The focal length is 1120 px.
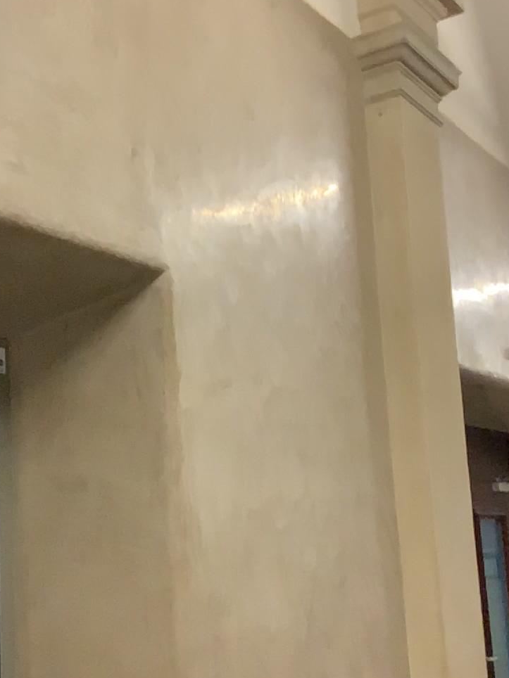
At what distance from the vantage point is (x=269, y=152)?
15.4 feet

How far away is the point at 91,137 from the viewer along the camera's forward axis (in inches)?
141

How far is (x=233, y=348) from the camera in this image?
165 inches

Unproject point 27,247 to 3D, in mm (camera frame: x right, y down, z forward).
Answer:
(-679, -273, 3326)

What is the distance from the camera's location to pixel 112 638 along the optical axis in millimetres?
3667

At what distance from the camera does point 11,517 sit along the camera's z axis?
3.83 meters

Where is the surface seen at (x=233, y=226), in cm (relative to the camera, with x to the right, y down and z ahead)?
(-8, -43, 432)

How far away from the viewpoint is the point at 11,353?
3919mm

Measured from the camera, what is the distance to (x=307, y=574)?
4.40 m

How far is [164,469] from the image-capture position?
374 cm

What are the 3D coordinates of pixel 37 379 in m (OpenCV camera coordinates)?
(-0.76, 0.14, 3.88)

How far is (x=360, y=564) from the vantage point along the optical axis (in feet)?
15.8
